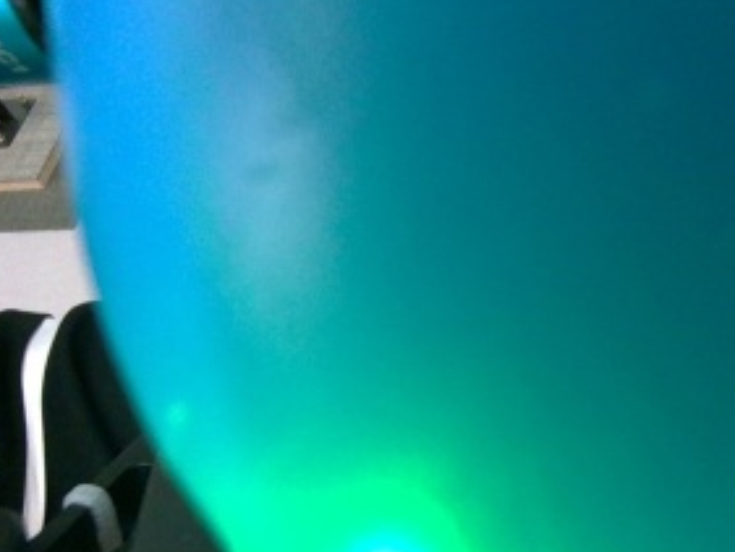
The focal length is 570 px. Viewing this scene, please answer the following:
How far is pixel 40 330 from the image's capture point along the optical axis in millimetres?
395

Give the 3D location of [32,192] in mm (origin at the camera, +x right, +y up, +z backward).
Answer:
(-807, 203, -1472)

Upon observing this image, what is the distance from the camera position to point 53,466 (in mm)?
330

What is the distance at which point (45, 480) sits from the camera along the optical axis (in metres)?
0.327

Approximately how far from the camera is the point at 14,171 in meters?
1.496

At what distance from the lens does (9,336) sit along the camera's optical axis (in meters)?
0.389

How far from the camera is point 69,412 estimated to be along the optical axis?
0.346 metres

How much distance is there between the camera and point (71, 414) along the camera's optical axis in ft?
1.132

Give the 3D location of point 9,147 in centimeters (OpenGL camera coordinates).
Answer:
(-90.7, 32.6, -155.5)

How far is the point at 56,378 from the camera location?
0.359 metres

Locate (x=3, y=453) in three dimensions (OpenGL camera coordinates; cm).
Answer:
(-19.6, -9.7, -32.8)

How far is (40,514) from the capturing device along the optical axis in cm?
31.7
